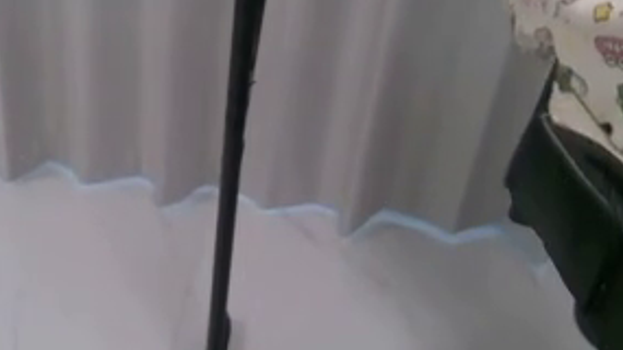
Operator: Need depth of the spot at pixel (x=197, y=281) from the camera. Roughly is fine. Say it as you would aloud.
Robot: One hundred forty-four centimetres
Operator: What depth does the camera see the spot at pixel (x=414, y=237) at? Roughly is fine. Say it as you would aloud.
Robot: One hundred sixty-eight centimetres
Operator: Camera-to-spot at pixel (x=562, y=348) range? Roughly is fine. Say it as you would aloud.
Robot: One hundred forty-six centimetres
Operator: How far is the spot at pixel (x=112, y=145) from me, looking through this camera? Roughly is fine. Say it as you would aloud.
Robot: One hundred fifty-nine centimetres
Operator: camera to the spot at pixel (x=108, y=272) distance pls
Roughly is fine. Say it as you would aloud.
Robot: One hundred forty-one centimetres
Operator: How far back from the lens is the spot at pixel (x=119, y=154)? Roughly is fine. Say it as you would aloud.
Robot: One hundred sixty-one centimetres
Operator: From the camera's point of view, is the spot at pixel (x=390, y=132) more than 70 centimetres away? (Y/N)
Robot: Y
Operator: Distance of the spot at pixel (x=197, y=281) relative to the spot at pixel (x=414, y=237)? Roughly is fine. Say it as you would aloud.
Robot: Fifty-three centimetres
